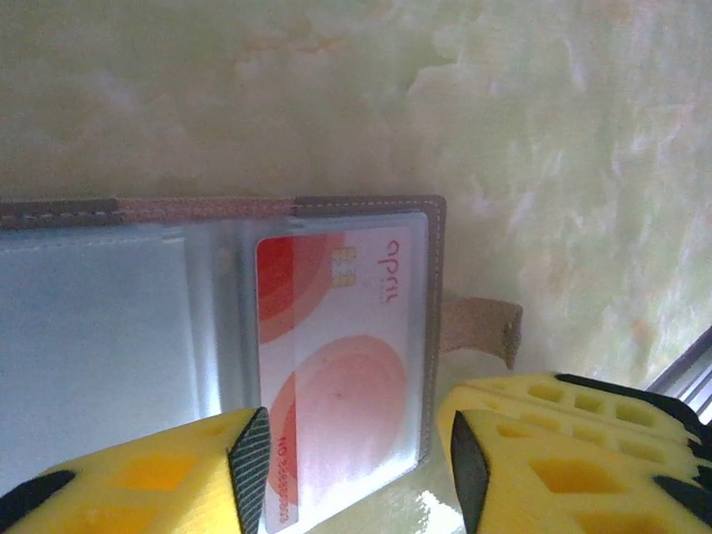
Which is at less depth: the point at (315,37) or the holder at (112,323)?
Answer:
the holder at (112,323)
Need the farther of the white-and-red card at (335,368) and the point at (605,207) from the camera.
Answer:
the point at (605,207)
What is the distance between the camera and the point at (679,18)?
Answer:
approx. 0.256 m
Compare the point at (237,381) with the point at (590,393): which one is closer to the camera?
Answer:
the point at (237,381)
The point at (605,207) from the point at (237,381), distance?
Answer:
approx. 0.218 m
